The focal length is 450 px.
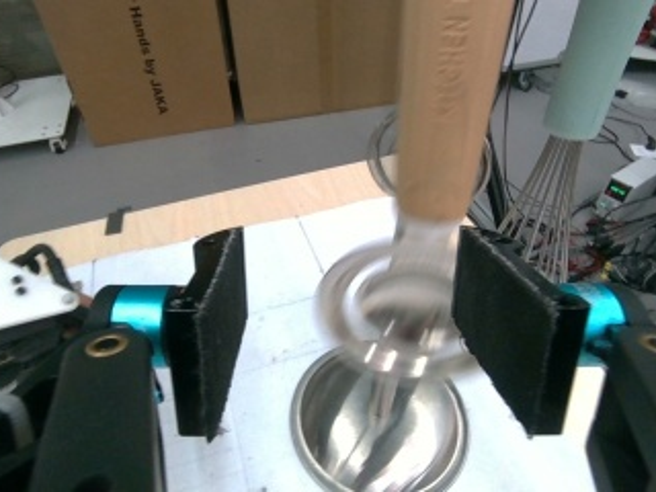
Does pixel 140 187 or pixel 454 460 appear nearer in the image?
pixel 454 460

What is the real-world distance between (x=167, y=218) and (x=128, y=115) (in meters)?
1.416

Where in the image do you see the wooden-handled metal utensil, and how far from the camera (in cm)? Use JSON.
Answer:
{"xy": [439, 132], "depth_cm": 18.5}

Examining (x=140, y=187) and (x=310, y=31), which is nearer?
(x=140, y=187)

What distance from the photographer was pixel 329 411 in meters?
0.377

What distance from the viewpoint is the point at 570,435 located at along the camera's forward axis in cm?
36.8

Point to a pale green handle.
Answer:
(589, 62)

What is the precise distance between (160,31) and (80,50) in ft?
0.968

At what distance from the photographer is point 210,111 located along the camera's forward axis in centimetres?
186.5

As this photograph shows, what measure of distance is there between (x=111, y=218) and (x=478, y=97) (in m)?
0.544

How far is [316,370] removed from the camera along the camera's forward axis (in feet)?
1.321

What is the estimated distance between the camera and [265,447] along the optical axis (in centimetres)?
35.9

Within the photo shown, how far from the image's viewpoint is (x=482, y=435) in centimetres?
36.7

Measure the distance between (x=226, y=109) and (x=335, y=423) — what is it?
1.739m

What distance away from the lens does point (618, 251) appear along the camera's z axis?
53.38 inches

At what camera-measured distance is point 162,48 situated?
164.5cm

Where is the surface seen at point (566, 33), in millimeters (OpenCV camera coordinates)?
(1108, -989, 2118)

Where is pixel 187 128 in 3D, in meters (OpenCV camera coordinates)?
(-0.606, -0.507, 1.882)

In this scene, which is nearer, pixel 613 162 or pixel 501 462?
pixel 501 462
